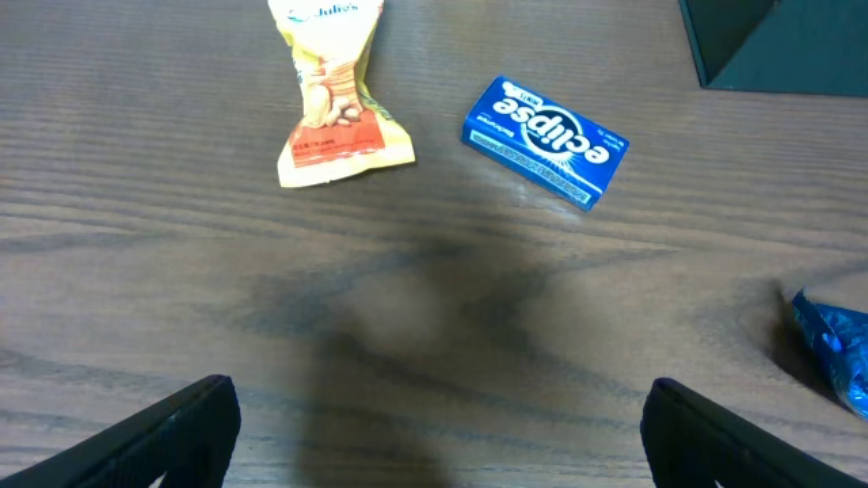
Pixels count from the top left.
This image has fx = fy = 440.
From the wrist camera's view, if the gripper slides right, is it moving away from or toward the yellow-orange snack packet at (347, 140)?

away from

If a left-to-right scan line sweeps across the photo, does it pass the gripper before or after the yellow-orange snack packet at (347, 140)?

after

